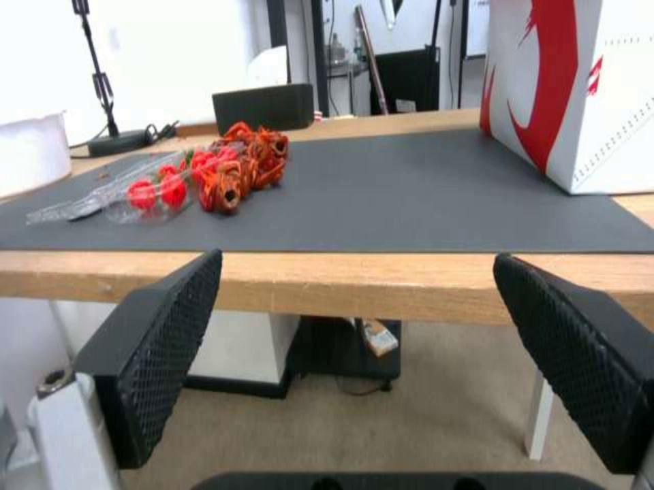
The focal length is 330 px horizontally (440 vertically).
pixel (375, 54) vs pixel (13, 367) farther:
pixel (375, 54)
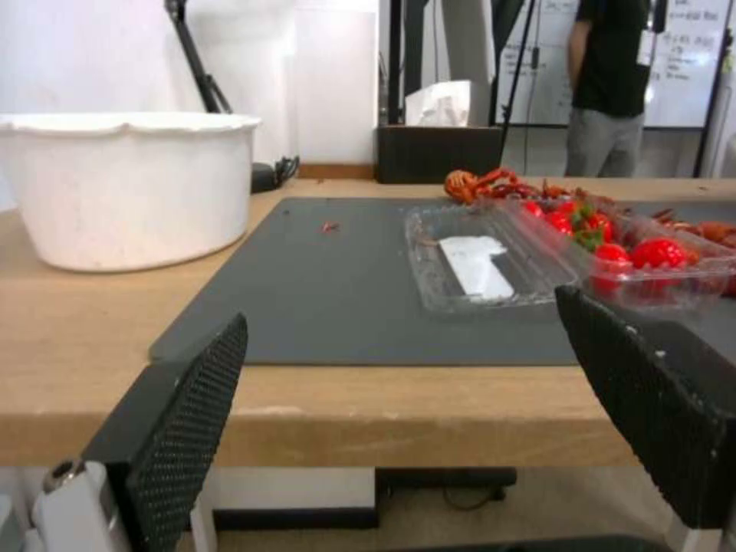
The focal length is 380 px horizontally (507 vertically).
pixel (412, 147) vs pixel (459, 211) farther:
pixel (412, 147)
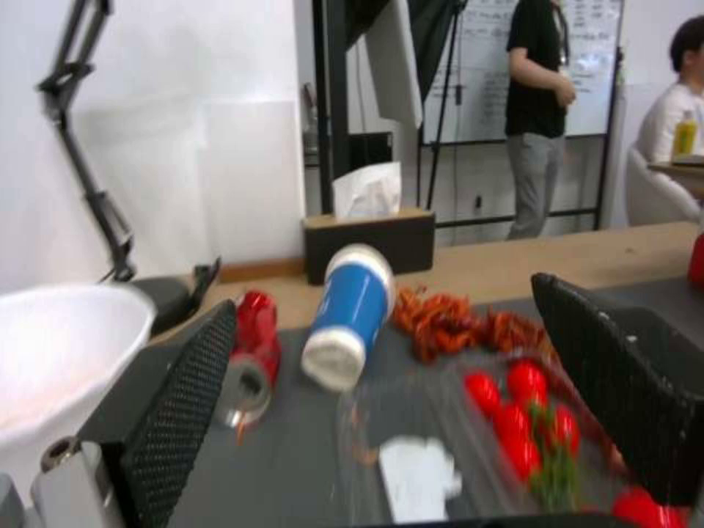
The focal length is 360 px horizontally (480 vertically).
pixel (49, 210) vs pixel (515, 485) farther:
pixel (49, 210)
